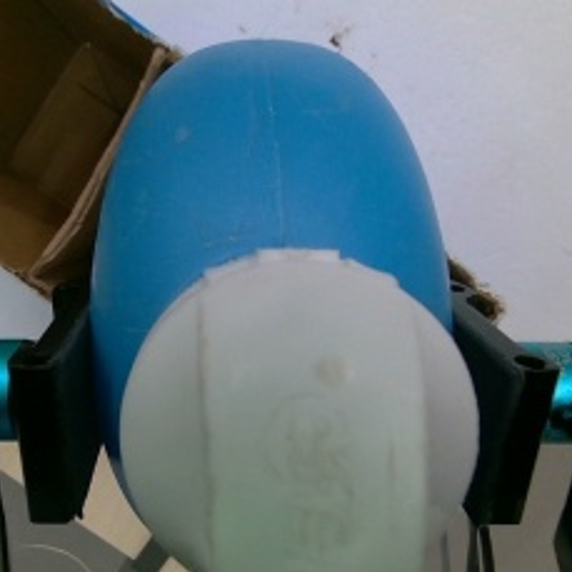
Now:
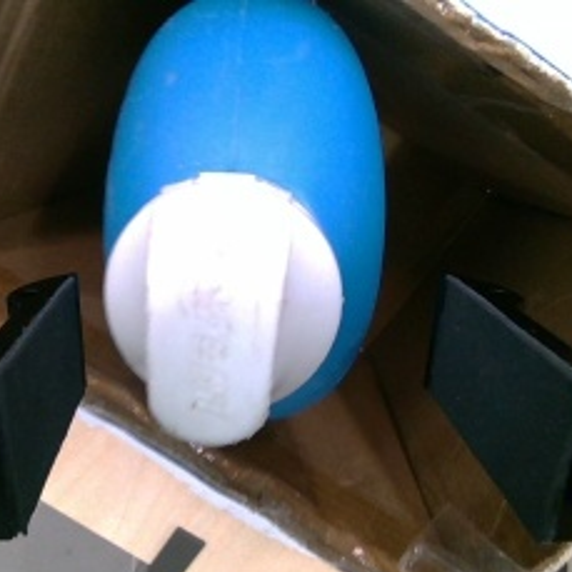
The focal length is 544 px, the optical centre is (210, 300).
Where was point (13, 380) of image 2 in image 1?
on the gripper
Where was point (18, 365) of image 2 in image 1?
on the gripper
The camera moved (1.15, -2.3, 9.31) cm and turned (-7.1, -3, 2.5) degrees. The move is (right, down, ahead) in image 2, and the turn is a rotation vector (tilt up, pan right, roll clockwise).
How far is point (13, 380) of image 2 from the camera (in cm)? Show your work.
Same point in image 1: it moves with the camera, so can't triangulate
Depth ≈ 7.5 cm
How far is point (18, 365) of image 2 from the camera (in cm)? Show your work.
Same point in image 1: it moves with the camera, so can't triangulate
Depth ≈ 7.7 cm
